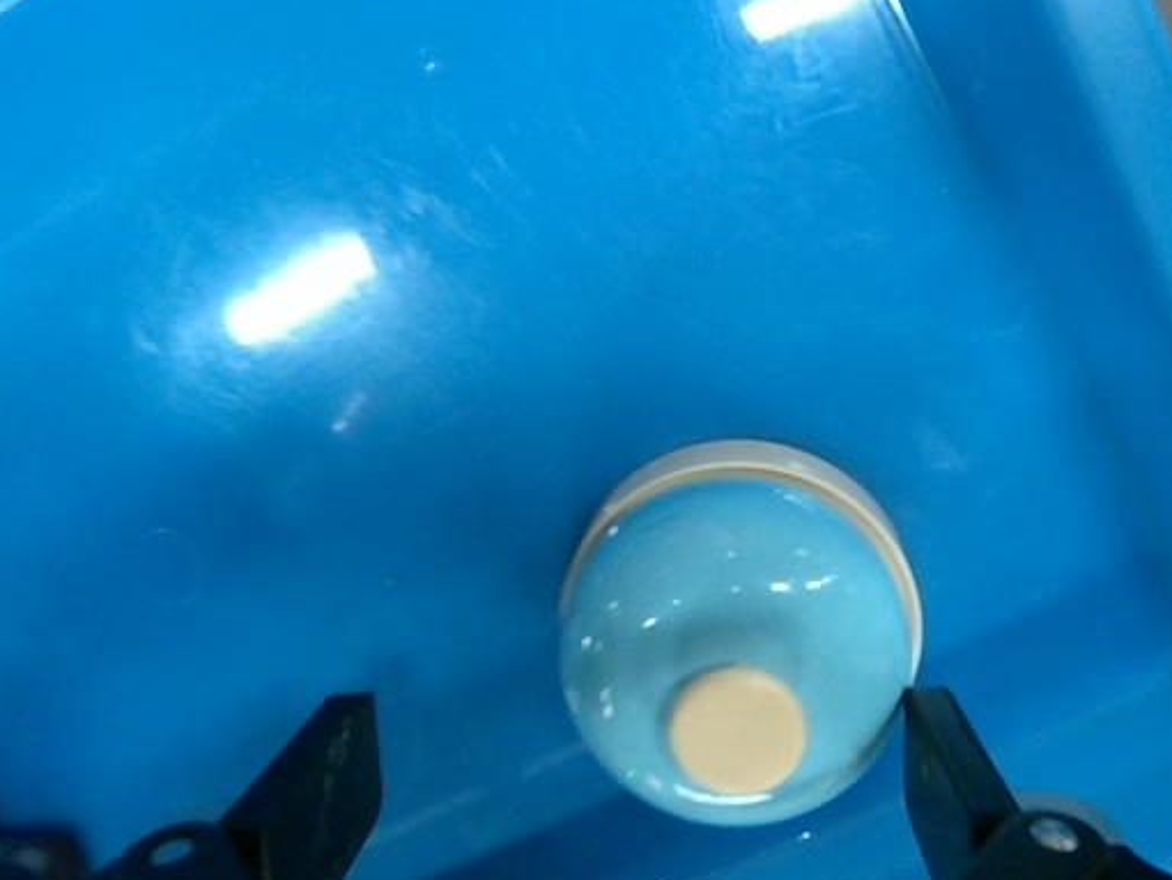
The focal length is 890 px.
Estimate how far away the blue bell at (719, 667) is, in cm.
14.8
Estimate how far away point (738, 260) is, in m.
0.155
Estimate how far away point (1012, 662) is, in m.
0.168
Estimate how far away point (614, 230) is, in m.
0.155
